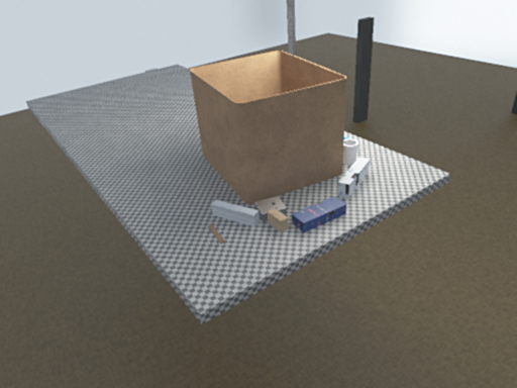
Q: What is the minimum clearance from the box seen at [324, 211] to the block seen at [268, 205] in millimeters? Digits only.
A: 34
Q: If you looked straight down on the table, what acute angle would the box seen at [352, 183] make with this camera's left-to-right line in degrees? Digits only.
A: 58
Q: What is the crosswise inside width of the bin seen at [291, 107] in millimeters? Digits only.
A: 309
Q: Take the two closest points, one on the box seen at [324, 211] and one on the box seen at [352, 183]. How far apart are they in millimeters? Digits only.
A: 45
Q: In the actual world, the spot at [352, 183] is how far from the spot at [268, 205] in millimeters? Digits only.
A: 235
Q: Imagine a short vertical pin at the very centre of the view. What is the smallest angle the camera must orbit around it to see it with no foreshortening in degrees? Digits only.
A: 32
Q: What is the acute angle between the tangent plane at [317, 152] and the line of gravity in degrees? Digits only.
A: 0
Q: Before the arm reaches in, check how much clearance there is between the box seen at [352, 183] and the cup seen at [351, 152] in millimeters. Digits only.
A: 35
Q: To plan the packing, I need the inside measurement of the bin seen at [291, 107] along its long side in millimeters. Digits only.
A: 362
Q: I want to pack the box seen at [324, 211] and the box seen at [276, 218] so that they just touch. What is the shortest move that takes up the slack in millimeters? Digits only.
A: 20
